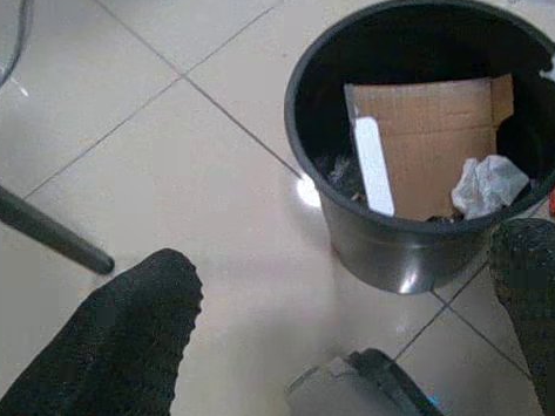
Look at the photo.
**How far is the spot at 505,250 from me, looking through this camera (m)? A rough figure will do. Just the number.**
0.09

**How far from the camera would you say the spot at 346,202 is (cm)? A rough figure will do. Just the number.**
40

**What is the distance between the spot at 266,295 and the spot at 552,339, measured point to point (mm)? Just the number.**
577

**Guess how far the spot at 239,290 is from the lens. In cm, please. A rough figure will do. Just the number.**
65

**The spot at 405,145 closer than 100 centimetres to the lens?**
Yep

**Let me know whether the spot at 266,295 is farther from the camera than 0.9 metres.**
Nope

